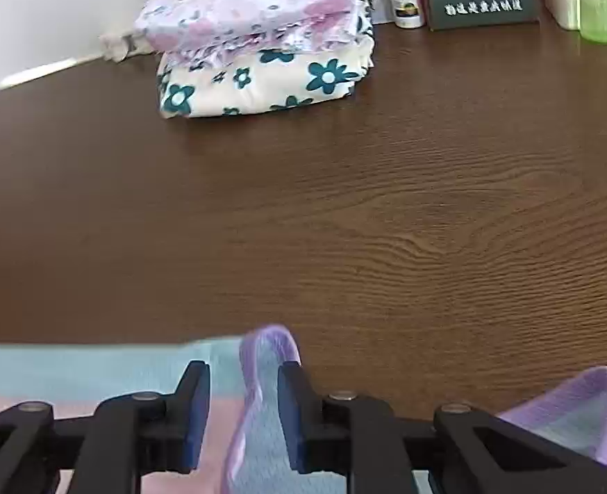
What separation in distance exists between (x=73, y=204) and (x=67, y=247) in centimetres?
4.8

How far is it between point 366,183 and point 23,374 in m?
0.208

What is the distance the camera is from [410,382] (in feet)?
0.633

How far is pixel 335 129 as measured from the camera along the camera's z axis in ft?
1.083

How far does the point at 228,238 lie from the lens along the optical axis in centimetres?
27.5

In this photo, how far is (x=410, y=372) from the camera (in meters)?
0.195

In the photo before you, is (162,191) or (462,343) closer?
(462,343)

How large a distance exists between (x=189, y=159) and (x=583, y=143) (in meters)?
0.256

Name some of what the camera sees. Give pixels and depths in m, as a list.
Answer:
- dark brown wood-grain worktop [384,208]: 0.267 m

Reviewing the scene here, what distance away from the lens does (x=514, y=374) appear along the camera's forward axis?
0.184 m

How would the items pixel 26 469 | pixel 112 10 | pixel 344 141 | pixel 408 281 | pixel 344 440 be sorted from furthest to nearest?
pixel 112 10
pixel 344 141
pixel 408 281
pixel 344 440
pixel 26 469

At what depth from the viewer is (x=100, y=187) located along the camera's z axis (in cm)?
34.8

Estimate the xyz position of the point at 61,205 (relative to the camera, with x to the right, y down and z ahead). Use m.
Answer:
(-0.173, -0.030, 0.342)

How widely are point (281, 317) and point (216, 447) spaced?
0.069 meters

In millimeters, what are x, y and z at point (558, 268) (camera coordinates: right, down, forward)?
(115, 10, 214)

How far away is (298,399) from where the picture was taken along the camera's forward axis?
105 millimetres

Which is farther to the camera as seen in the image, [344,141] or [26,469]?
[344,141]

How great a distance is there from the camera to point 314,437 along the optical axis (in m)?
0.091
